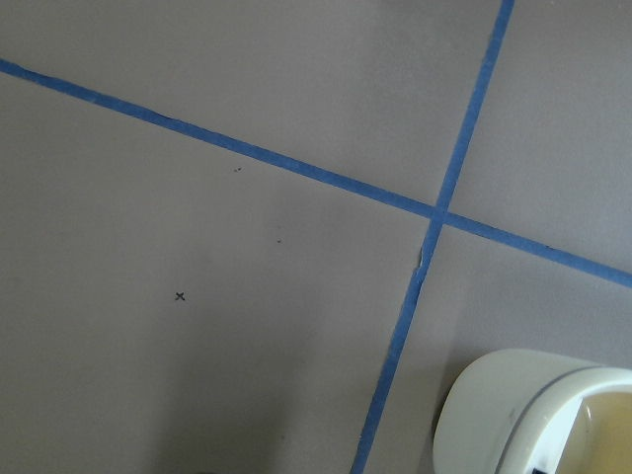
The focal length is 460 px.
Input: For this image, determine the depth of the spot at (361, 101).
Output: 14.4 in
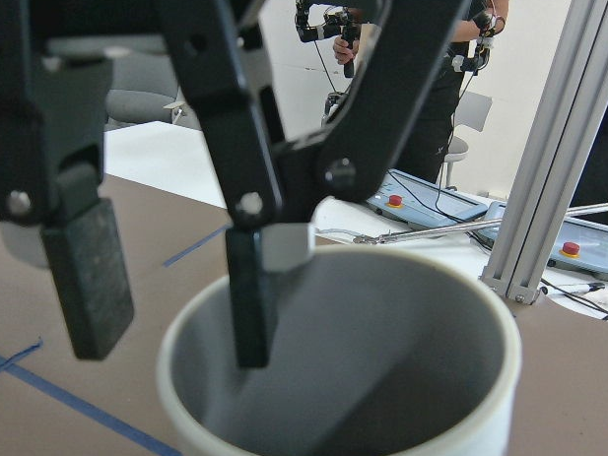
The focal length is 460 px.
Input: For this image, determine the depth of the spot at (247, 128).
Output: 5.0 in
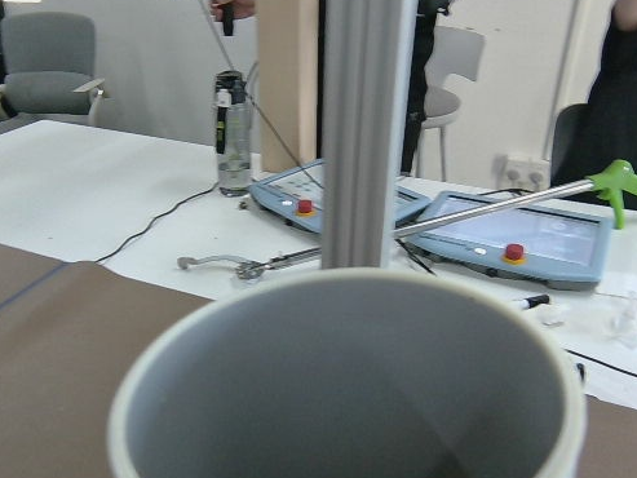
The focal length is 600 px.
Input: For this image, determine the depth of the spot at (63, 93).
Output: 100.7 in
